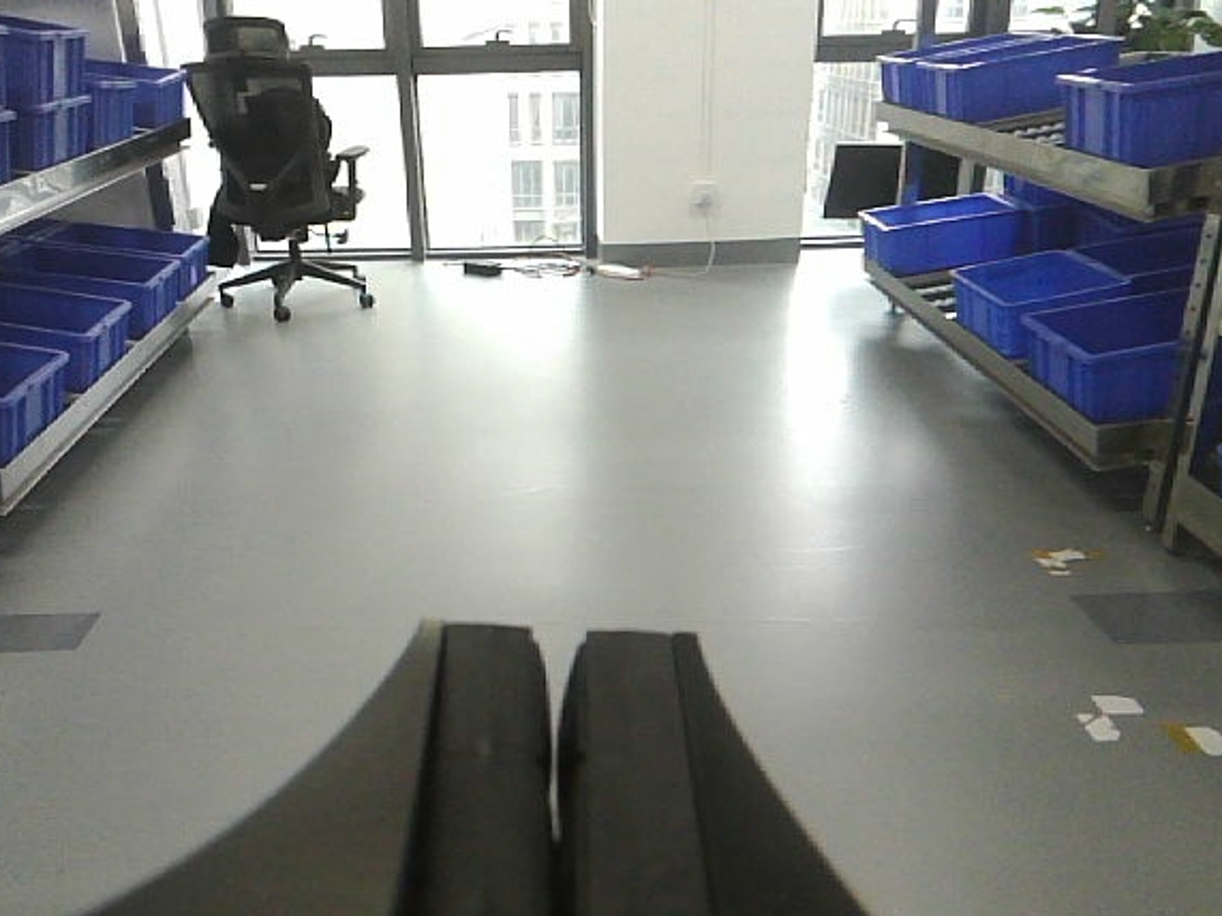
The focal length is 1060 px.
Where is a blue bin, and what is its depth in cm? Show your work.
Position in the image: (1154, 112)
Endpoints: (1146, 62), (1160, 166)
Size in pixels = sqrt((1160 - 1146)**2 + (166 - 62)**2) = 105 px
True size ~ 20.9 cm
Distance = focal length * true size / size in pixels = 1060 * 20.9 / 105 = 211.0 cm
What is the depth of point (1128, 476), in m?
2.50
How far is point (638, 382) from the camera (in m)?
3.27
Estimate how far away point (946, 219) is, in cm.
355.4
